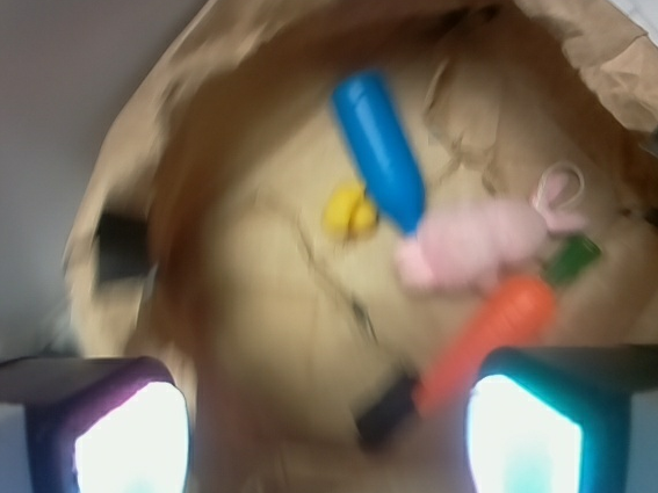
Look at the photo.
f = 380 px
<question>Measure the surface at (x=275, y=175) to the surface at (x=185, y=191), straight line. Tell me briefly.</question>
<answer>Roughly 56 mm.</answer>
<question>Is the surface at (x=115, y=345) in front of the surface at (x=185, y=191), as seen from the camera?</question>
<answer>Yep</answer>
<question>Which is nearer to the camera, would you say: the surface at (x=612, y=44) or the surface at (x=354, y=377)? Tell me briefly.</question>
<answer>Pretty sure it's the surface at (x=612, y=44).</answer>
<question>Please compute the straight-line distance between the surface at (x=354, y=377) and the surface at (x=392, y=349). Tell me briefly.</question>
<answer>The distance is about 29 mm.</answer>
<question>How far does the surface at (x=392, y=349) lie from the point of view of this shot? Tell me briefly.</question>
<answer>Approximately 226 mm.</answer>
